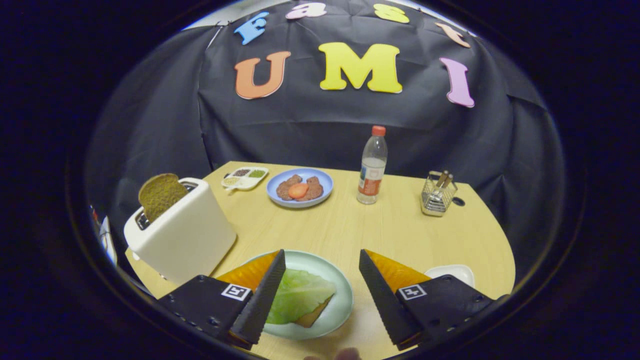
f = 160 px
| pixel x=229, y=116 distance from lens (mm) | 697 |
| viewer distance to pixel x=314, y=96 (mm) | 631 |
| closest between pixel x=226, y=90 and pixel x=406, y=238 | pixel x=406, y=238 |
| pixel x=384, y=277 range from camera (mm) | 87 |
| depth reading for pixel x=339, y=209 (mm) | 434 |
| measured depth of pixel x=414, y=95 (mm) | 525 |
